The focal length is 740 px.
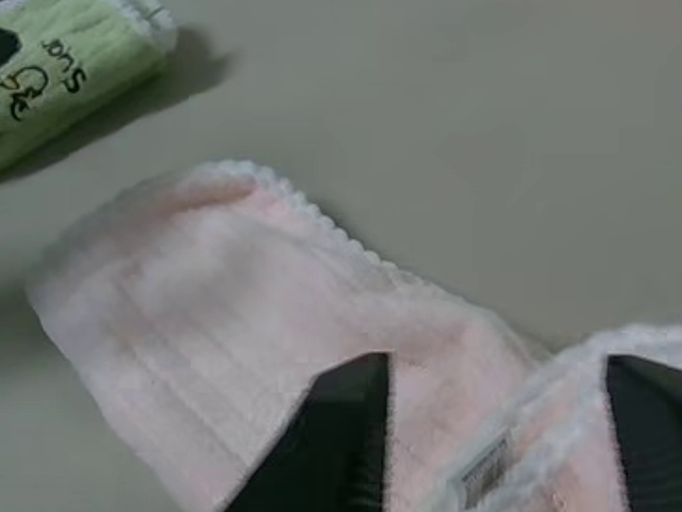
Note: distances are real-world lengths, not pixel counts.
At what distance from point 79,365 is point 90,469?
45 mm

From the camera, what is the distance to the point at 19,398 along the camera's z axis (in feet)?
0.904

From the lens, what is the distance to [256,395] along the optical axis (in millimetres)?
231

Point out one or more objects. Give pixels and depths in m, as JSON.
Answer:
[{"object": "green folded towel", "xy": [8, 90], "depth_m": 0.401}]

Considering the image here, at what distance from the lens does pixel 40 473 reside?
0.248 meters

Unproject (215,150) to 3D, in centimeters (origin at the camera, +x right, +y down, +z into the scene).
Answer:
(-5.7, -4.8, 35.4)

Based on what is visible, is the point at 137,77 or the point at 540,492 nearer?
the point at 540,492

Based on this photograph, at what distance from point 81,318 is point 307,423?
0.762 feet

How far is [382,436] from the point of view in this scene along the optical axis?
0.084m

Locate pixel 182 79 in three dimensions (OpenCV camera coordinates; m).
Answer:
(-0.087, -0.097, 0.425)

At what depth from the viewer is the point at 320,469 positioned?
2.70 inches

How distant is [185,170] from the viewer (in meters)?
0.333

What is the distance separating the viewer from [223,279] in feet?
0.914

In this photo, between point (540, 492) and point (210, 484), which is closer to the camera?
point (540, 492)

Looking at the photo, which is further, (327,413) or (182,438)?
(182,438)

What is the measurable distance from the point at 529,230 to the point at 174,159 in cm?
18.2

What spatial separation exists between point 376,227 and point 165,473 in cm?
11.5

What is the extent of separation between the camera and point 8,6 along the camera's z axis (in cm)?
47.3
